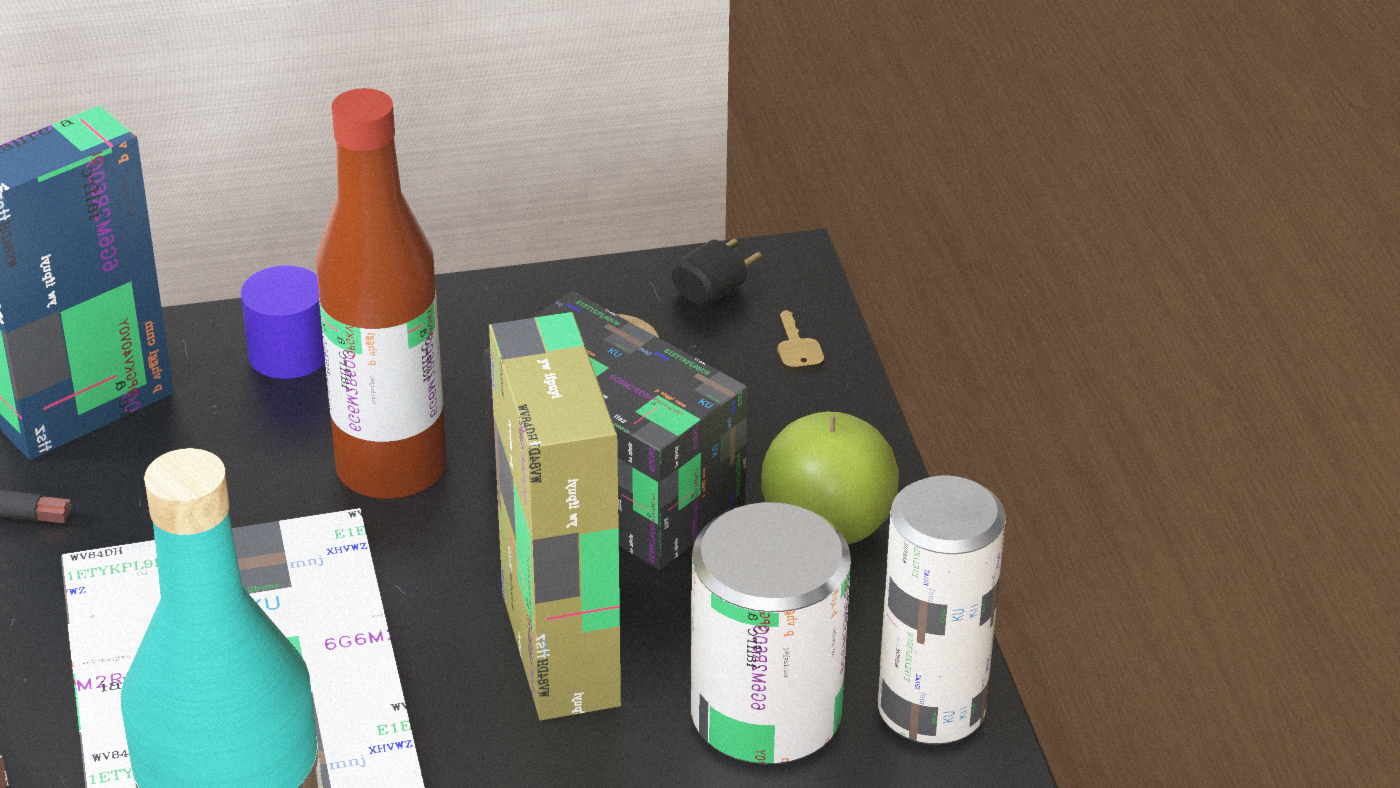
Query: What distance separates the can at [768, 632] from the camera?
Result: approximately 1.30 m
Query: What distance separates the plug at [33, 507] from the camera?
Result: approximately 1.48 m
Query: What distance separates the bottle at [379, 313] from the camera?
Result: approximately 1.43 m
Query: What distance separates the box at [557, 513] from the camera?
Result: approximately 1.30 m
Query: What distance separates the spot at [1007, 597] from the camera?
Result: approximately 2.65 m
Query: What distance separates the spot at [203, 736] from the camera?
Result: approximately 1.11 m
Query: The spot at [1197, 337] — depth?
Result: approximately 2.96 m
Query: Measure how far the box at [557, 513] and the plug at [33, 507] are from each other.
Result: approximately 0.34 m
